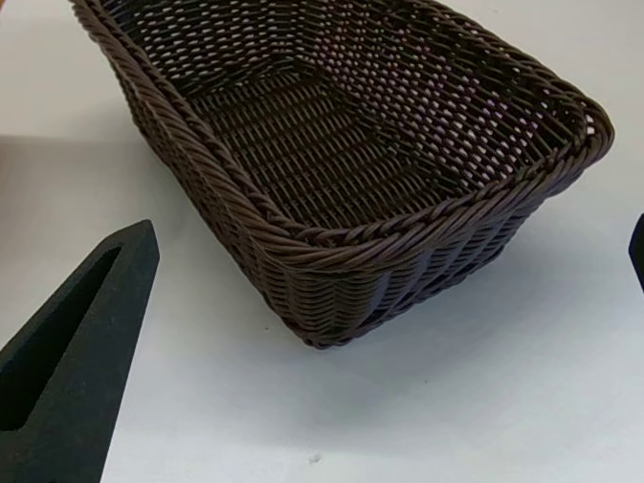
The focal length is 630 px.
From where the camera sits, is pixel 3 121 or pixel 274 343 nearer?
pixel 274 343

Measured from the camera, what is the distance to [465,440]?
0.324m

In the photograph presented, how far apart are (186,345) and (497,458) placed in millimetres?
179

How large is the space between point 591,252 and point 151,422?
1.067 feet

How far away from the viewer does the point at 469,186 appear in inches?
17.89

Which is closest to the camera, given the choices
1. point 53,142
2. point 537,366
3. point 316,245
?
point 316,245

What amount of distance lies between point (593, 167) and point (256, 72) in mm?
300

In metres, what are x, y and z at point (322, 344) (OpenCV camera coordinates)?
(0.000, 0.058, 0.348)

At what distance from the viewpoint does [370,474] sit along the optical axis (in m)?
0.302

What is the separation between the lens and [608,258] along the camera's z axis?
445 millimetres

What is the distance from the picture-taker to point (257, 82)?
54.5 cm

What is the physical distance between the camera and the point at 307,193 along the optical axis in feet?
1.455

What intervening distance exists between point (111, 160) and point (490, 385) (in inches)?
12.26

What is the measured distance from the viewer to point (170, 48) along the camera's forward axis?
49.2cm

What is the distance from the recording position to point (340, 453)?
1.014ft

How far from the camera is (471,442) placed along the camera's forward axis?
0.324 meters

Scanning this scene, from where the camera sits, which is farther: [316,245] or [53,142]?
[53,142]

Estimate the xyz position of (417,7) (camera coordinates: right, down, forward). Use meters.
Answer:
(0.070, -0.171, 0.462)

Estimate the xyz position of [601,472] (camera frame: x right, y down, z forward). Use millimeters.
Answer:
(147, 121, 319)

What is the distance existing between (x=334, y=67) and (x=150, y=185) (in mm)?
201

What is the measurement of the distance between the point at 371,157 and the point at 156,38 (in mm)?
191

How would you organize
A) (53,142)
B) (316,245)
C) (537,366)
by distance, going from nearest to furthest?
1. (316,245)
2. (537,366)
3. (53,142)

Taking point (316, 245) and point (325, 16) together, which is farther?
point (325, 16)
